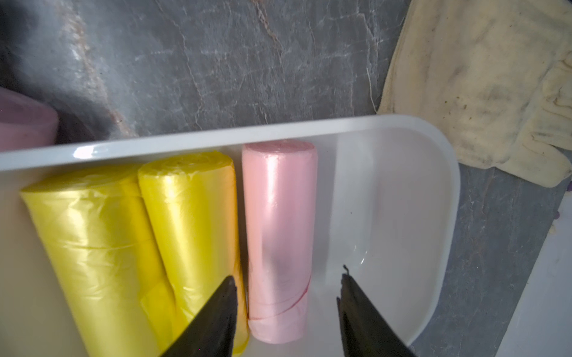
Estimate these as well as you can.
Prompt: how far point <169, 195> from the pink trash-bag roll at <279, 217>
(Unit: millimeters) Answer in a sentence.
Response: The actual distance between point <169, 195> and the pink trash-bag roll at <279, 217> is close to 55mm.

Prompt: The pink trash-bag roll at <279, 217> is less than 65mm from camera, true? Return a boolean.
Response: false

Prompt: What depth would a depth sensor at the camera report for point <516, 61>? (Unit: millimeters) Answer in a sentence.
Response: From the lens, point <516, 61> is about 159mm away.

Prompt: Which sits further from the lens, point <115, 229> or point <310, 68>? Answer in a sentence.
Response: Of point <310, 68> and point <115, 229>, the one farther from the camera is point <310, 68>.

